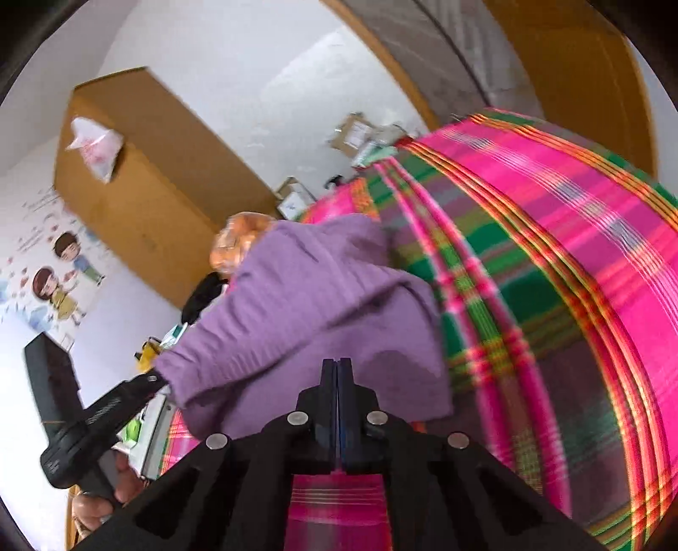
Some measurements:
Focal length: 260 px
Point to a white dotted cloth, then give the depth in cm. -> I can't see the white dotted cloth here.
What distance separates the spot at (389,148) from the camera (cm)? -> 96.5 centimeters.
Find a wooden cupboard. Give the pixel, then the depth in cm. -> (140,178), 82.4 centimeters
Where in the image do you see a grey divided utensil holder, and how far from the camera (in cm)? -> I don't see any grey divided utensil holder in this image.
